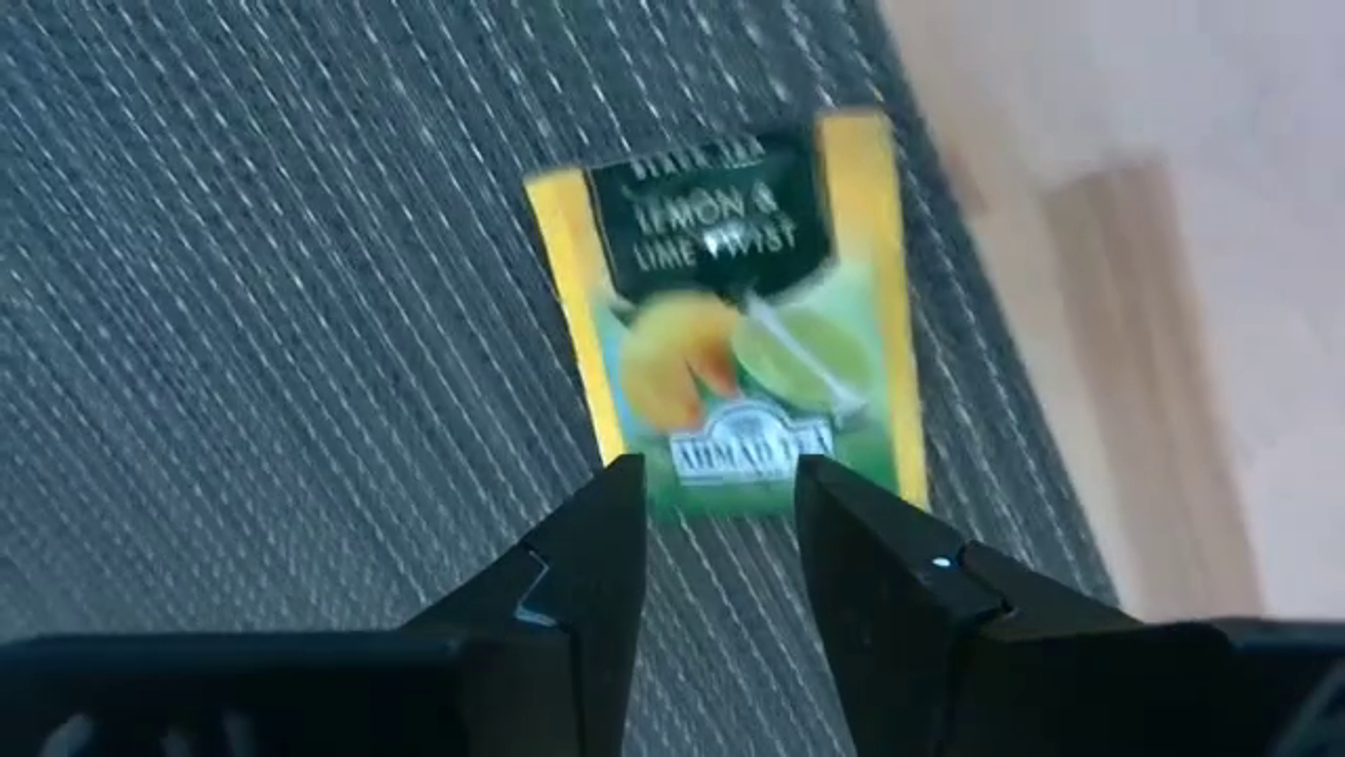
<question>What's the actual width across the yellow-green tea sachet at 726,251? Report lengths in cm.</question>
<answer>6.4</answer>
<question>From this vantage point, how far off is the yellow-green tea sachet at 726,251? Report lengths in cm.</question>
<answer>12.5</answer>
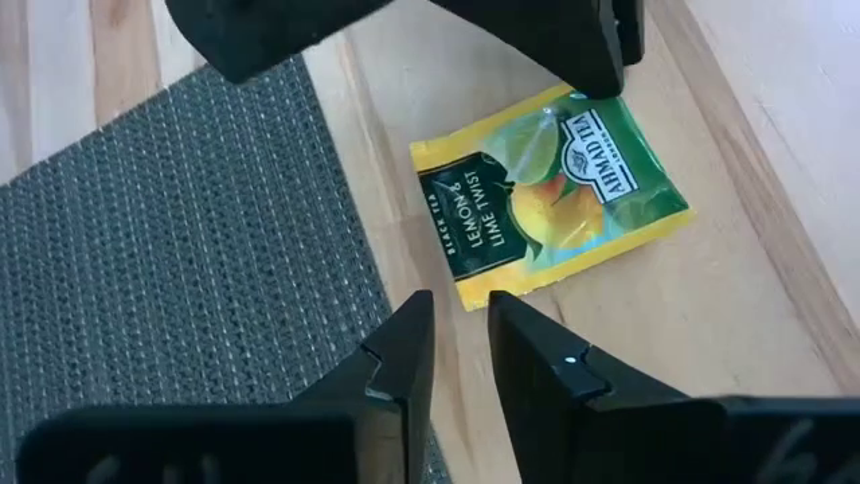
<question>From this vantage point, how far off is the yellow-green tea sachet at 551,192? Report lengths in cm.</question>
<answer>14.8</answer>
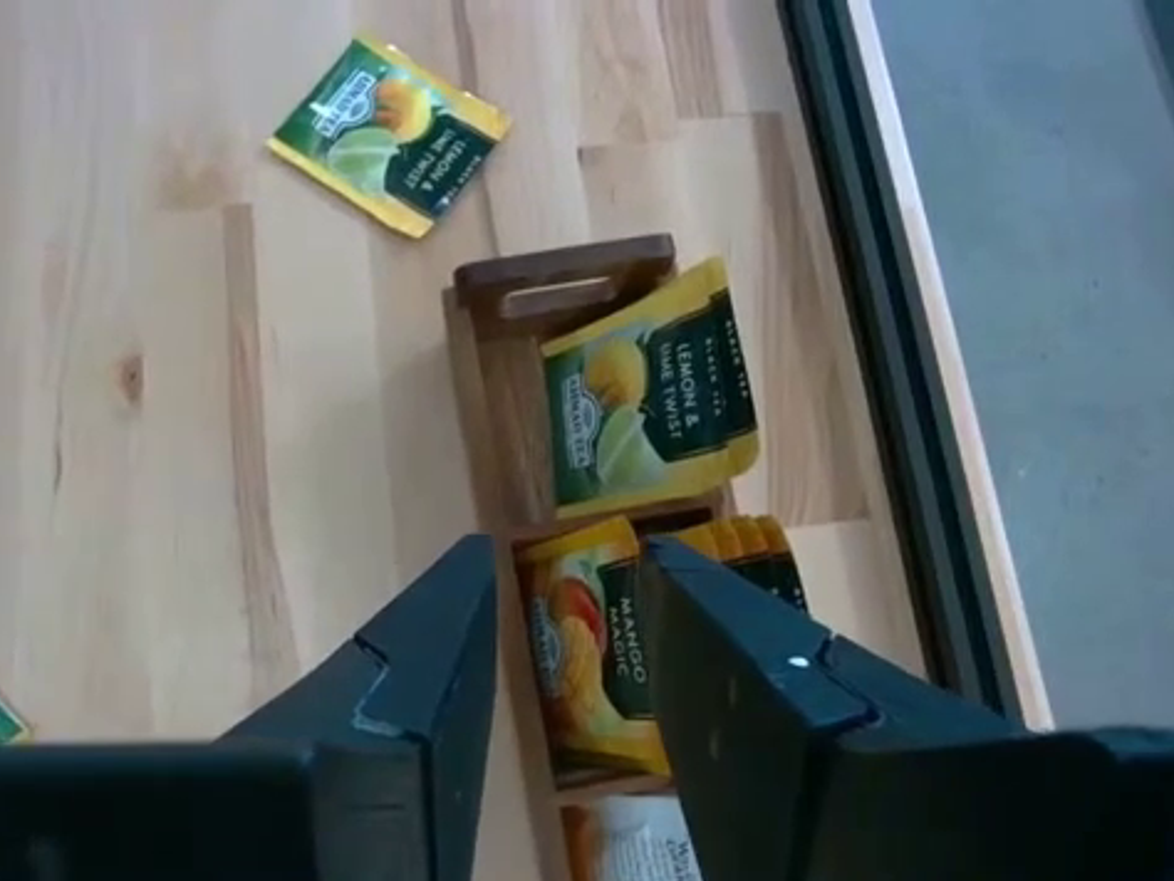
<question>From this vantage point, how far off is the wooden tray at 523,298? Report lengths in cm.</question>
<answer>26.5</answer>
